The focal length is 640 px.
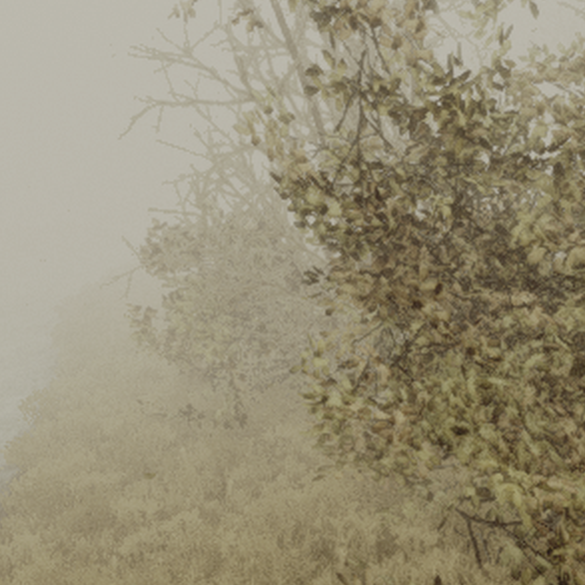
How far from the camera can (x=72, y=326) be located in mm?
20916

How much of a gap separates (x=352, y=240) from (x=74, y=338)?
16510 mm

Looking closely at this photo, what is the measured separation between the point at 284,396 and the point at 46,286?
2942 cm

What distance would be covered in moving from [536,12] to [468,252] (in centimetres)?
173

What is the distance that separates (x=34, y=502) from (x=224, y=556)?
2926 millimetres

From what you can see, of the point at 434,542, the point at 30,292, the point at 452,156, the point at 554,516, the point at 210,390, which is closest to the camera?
the point at 452,156

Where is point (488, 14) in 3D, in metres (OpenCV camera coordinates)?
(1.29, -1.83, 3.93)

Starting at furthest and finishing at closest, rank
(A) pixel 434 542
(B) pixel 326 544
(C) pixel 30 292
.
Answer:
(C) pixel 30 292 > (B) pixel 326 544 > (A) pixel 434 542

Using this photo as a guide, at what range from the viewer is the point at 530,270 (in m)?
3.97

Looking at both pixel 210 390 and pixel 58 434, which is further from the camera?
pixel 210 390

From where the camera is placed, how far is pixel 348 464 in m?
5.41

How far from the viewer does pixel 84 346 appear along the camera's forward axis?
16.3 m

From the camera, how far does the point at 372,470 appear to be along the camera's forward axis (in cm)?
528

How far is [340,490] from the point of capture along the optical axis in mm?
7185

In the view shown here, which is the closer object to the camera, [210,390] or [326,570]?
[326,570]

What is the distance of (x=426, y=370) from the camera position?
5153 millimetres

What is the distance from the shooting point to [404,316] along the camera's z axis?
4.73 meters

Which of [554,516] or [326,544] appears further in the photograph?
[326,544]

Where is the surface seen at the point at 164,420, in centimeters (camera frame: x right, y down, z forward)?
(-201, 205, 1111)

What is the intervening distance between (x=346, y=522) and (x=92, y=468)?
4.18 metres

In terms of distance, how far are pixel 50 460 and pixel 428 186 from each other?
783cm

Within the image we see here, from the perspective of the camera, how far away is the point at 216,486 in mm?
8832
